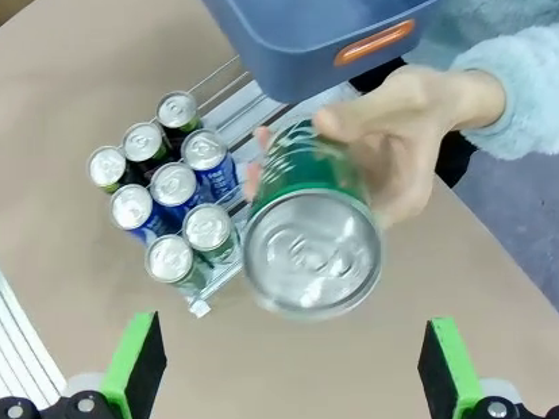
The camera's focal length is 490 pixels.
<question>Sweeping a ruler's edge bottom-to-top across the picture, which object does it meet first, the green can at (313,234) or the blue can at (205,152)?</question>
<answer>the green can</answer>
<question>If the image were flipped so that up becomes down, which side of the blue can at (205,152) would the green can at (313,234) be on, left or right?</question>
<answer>right</answer>
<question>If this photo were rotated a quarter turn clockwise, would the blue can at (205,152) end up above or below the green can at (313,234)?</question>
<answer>above</answer>
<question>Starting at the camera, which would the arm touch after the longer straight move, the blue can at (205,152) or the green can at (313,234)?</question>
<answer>the blue can</answer>
